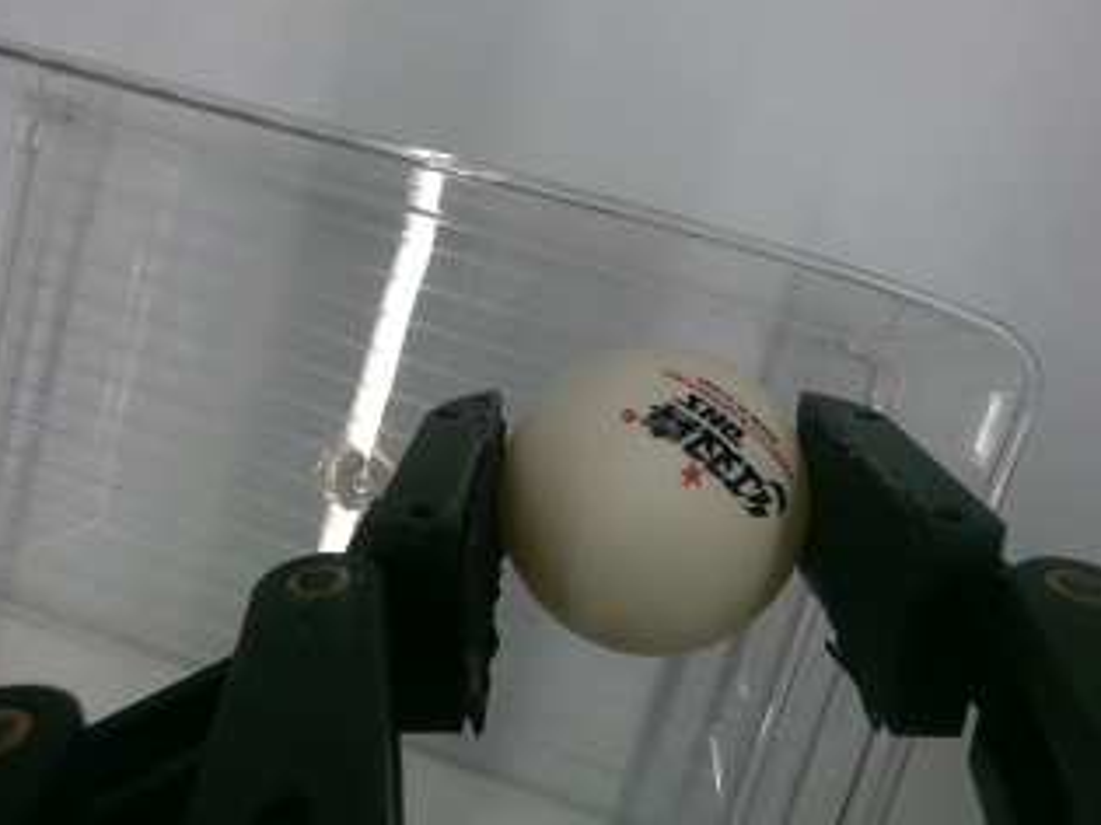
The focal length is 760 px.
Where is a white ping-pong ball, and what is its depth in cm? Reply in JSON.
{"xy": [651, 501], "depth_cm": 7.2}
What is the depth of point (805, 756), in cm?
21.5
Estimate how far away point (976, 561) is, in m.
0.068
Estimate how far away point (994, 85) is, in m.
0.189
